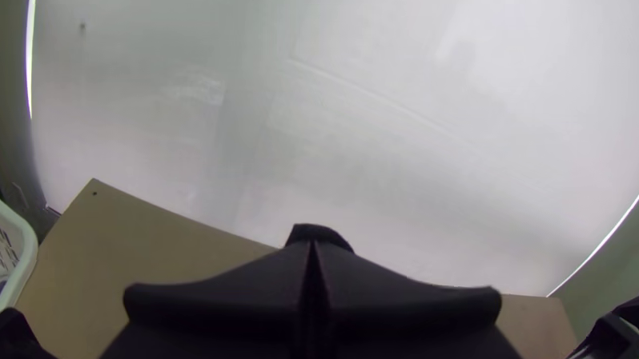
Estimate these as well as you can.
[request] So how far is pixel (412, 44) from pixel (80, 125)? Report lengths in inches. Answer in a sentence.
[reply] The direct distance between pixel (412, 44) and pixel (80, 125) works out to 23.9 in.
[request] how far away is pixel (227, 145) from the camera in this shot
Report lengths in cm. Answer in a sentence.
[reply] Pixel (227, 145) lies at roughly 41.4 cm from the camera.
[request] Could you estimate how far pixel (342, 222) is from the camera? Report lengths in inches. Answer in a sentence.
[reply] In this image, the depth of pixel (342, 222) is roughly 19.9 in.
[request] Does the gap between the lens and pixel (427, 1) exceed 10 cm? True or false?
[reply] true
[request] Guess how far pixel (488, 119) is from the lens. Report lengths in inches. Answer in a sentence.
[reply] Relative to the camera, pixel (488, 119) sits at a depth of 14.8 in.
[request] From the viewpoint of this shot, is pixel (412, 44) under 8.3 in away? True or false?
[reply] false
